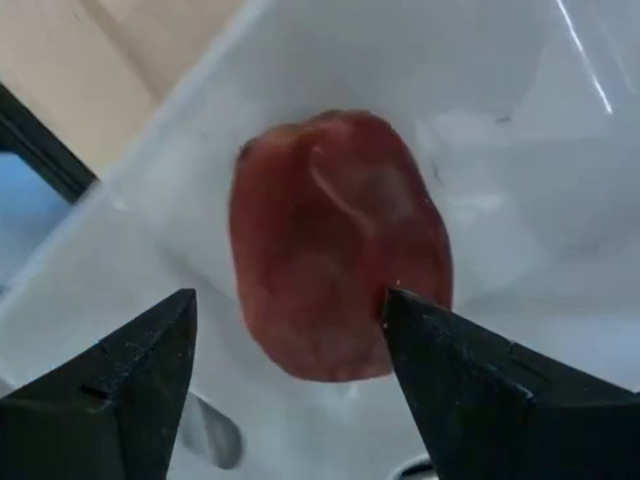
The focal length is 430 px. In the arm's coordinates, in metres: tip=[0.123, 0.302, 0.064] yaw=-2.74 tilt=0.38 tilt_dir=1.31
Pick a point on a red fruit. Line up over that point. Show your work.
Red fruit: at (340, 240)
Going straight down, the gripper lands at: (310, 273)
Gap right in the picture ≈ 0.007 m
Gap up in the picture ≈ 0.009 m
Picture right, in the arm's axes = (cos(yaw), sin(yaw)) = (cos(-2.74), sin(-2.74)) = (-0.920, -0.391)
Picture up, in the arm's axes = (-sin(yaw), cos(yaw)) = (0.391, -0.920)
Move = gap right × picture right + gap up × picture up = 0.007 × (-0.920, -0.391) + 0.009 × (0.391, -0.920) = (-0.003, -0.011) m
Goal = tip + move = (0.123, 0.302) + (-0.003, -0.011) = (0.120, 0.291) m
Distance to move = √((-0.003)² + (-0.011)²) = 0.011 m
Lined up before the move (within 0.02 m)? 0.011 < 0.02, so yes
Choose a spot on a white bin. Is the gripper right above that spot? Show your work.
White bin: at (503, 80)
Going straight down, the gripper lands at: (310, 273)
Gap right in the picture ≈ 0.049 m
Gap up in the picture ≈ 0.040 m
Picture right, in the arm's axes = (cos(yaw), sin(yaw)) = (cos(-2.74), sin(-2.74)) = (-0.920, -0.391)
Picture up, in the arm's axes = (-sin(yaw), cos(yaw)) = (0.391, -0.920)
Move = gap right × picture right + gap up × picture up = 0.049 × (-0.920, -0.391) + 0.040 × (0.391, -0.920) = (-0.029, -0.056) m
Goal = tip + move = (0.123, 0.302) + (-0.029, -0.056) = (0.094, 0.246) m
Distance to move = √((-0.029)² + (-0.056)²) = 0.063 m
Lined up (within 0.02 m)? 0.063 ≥ 0.02, so no
